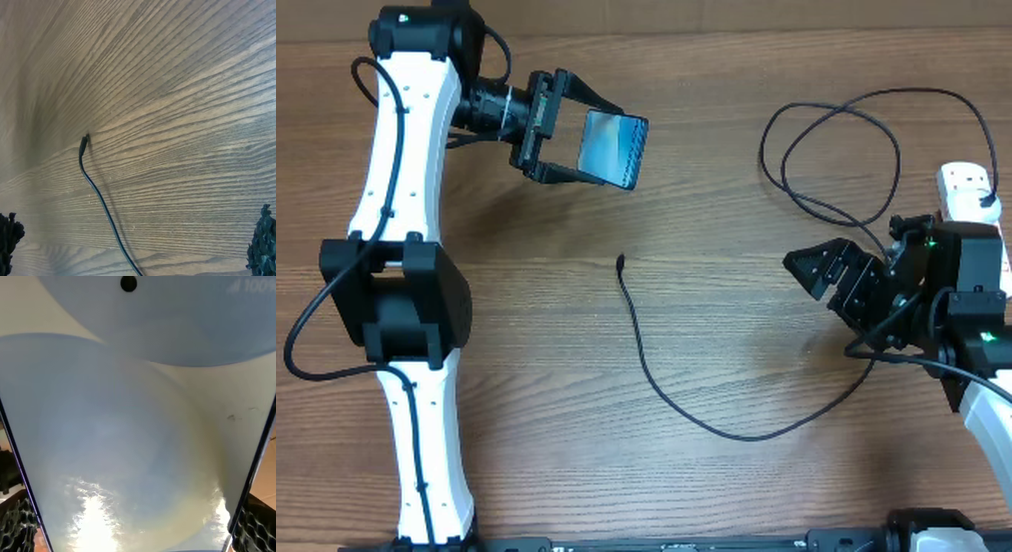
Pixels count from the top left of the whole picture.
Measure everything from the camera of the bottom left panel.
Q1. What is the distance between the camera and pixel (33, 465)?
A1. about 0.079 m

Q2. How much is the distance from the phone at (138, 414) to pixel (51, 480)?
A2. about 0.039 m

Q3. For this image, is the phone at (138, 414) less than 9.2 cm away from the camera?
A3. yes

